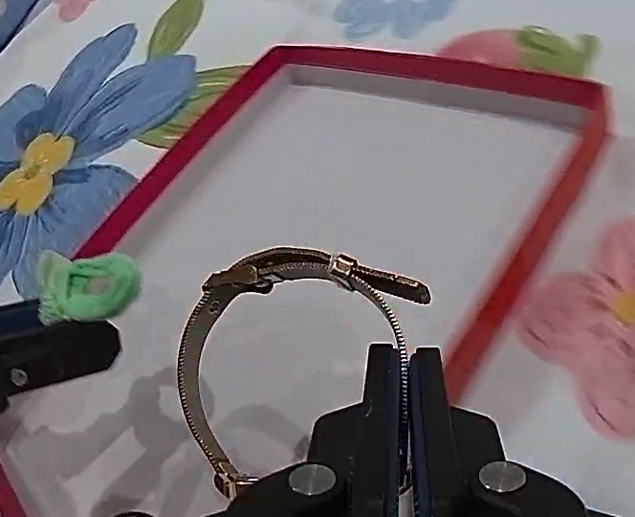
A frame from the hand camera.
Prompt: distance from camera to point 17,280?
Response: Looking through the camera, point 17,280 is about 34.0 cm away.

Prompt: So how far is point 158,230 from point 17,280?
Response: A straight line from point 158,230 to point 17,280 would be 10.8 cm long.

Prompt: How far is point 277,16 from me, looking through this camera?
Response: Relative to the camera, point 277,16 sits at a depth of 38.4 cm.

